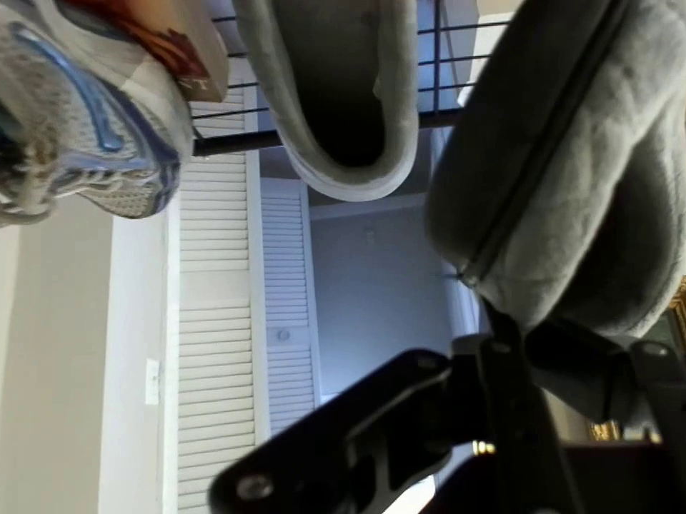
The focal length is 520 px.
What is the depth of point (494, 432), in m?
0.089
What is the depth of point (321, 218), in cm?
310.0
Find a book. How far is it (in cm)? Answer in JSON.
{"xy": [168, 23], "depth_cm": 26.4}
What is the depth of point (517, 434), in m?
0.089
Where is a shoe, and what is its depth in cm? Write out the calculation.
Position in the image: (336, 77)
Endpoints: (267, 100), (416, 100)
Apparent span = 416 - 267 = 149 px
Real span ≈ 8.3 cm
Depth = focal length · real span / apparent span = 520 · 8.3 / 149 = 29.0 cm
